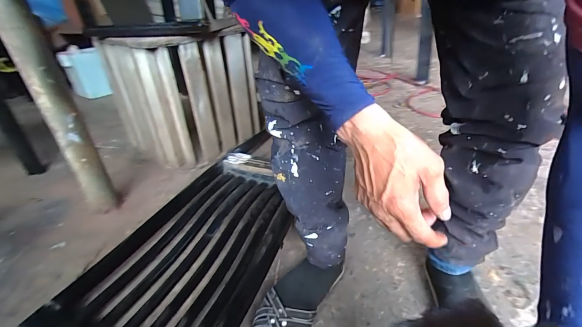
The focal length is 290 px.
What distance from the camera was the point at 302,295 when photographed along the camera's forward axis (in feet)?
1.883

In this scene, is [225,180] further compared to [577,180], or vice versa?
[225,180]

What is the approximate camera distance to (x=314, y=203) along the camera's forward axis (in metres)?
0.529

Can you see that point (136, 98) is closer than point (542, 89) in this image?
No

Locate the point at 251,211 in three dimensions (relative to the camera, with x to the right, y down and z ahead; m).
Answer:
(-0.111, 0.134, 0.815)

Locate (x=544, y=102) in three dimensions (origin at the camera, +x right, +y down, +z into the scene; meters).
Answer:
(0.302, -0.073, 0.349)

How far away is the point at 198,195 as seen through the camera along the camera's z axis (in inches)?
34.24

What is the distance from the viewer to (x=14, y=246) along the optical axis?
0.786 metres

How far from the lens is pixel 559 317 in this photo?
0.250 metres

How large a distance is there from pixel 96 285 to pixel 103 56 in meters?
0.738

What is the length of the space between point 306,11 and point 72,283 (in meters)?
0.743

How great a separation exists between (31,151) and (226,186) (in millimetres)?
734

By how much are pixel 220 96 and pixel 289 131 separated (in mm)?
666

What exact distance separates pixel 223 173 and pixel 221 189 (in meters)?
0.067

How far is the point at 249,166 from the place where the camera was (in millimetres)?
917

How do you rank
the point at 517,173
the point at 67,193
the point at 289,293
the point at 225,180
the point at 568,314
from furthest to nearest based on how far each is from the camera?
the point at 67,193, the point at 225,180, the point at 289,293, the point at 517,173, the point at 568,314

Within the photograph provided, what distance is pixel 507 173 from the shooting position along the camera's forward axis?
42.2 cm

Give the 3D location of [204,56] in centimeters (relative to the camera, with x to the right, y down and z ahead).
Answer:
(-28.1, -34.7, 94.7)

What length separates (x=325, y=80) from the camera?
0.327 metres

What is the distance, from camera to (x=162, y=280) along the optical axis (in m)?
0.687

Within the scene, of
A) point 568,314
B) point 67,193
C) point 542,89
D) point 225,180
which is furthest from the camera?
point 67,193

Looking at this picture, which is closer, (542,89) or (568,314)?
(568,314)

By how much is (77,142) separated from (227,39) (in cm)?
54.9
